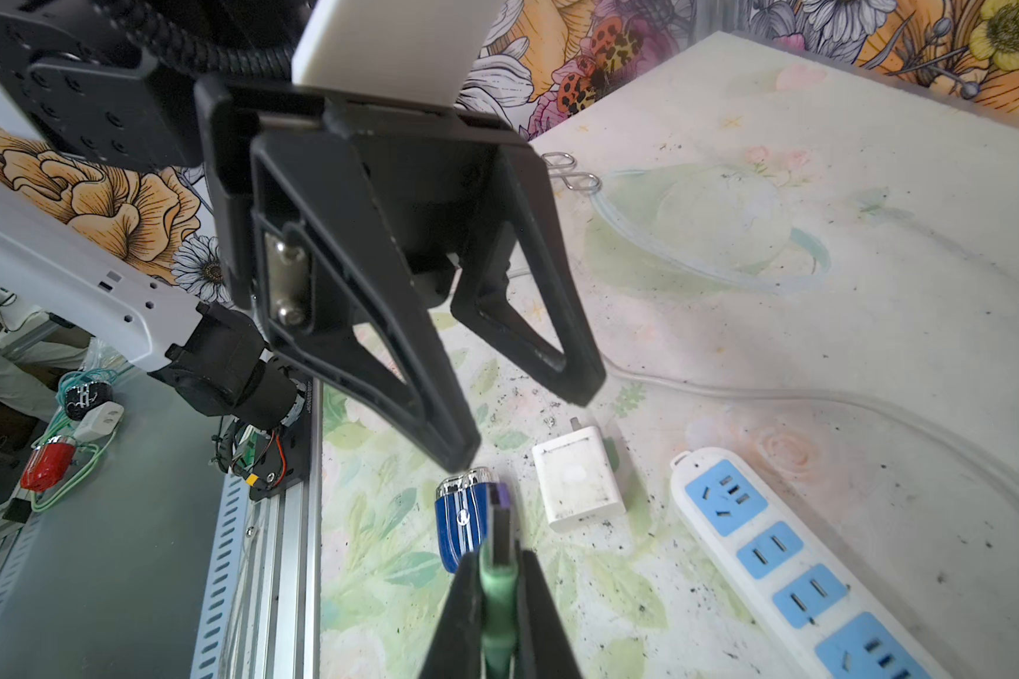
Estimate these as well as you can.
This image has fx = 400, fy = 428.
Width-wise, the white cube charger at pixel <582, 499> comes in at 5.3 cm.
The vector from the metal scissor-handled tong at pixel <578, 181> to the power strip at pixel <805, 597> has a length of 46.3 cm.
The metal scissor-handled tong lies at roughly 53.2 cm from the camera.
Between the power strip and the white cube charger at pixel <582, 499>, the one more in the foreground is the power strip.
